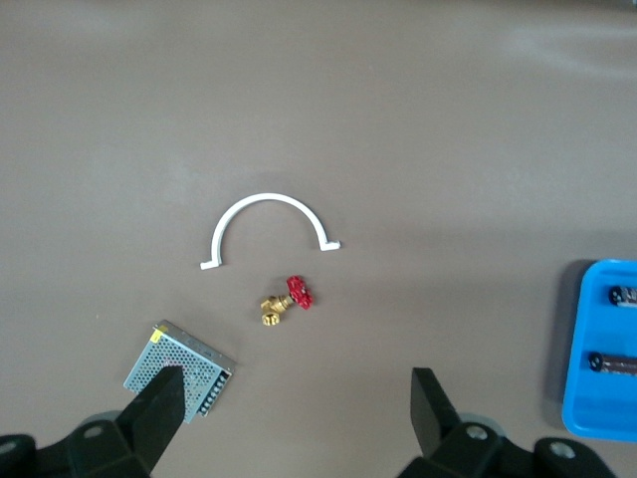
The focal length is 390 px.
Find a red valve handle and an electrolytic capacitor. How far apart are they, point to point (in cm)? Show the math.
Red valve handle: at (302, 296), depth: about 53.2 cm
Electrolytic capacitor: at (611, 363), depth: about 55.4 cm
Difference across the image: about 45.9 cm
Depth difference = 55.4 - 53.2 = 2.2 cm
Straight-line distance = sqrt(difference across the image^2 + depth difference^2) = sqrt(45.9^2 + 2.2^2) = 46.0 cm
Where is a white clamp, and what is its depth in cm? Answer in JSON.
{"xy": [325, 244], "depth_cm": 54.4}
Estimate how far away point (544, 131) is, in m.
0.55
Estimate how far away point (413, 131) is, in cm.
55.3
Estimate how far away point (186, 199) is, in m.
0.56
